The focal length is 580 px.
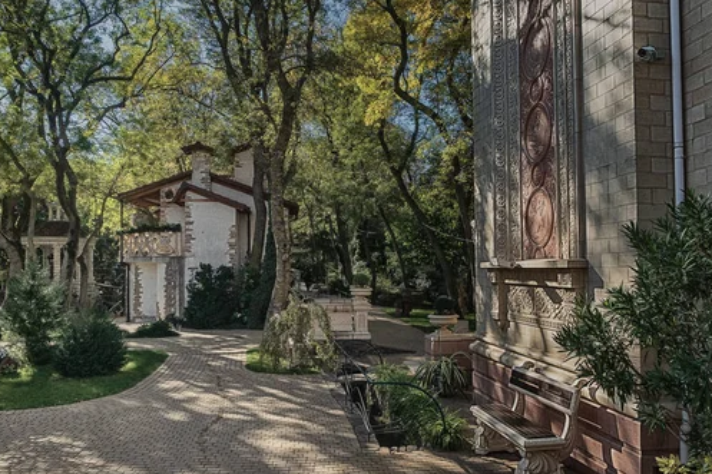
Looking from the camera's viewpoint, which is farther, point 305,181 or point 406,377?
point 305,181

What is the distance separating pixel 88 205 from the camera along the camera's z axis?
122 ft

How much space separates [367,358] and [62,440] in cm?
869

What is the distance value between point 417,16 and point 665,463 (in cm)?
1683

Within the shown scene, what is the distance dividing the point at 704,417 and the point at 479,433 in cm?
406

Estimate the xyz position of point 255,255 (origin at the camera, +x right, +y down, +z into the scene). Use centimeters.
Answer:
(-456, 85, 2639)

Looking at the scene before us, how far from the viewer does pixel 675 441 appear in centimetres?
556

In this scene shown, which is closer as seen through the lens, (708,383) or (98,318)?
(708,383)

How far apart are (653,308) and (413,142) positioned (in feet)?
65.5

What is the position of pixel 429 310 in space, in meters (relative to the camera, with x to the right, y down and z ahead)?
(4.34, 4.33, 34.03)

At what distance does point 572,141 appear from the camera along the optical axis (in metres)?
6.99

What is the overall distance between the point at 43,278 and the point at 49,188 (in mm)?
16581

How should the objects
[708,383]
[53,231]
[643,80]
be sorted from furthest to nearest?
[53,231] → [643,80] → [708,383]

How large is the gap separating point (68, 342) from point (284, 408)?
627 cm

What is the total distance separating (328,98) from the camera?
21275 mm

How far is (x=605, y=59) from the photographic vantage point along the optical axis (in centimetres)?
640

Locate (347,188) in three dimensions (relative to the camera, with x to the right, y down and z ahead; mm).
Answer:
(-441, -2558, 30316)

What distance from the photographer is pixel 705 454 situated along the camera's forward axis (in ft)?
14.0

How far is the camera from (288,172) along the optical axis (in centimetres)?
2725

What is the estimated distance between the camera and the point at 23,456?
806 centimetres

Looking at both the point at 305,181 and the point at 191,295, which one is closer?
the point at 191,295

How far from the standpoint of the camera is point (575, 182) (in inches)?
271

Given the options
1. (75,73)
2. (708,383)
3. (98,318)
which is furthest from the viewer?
(75,73)
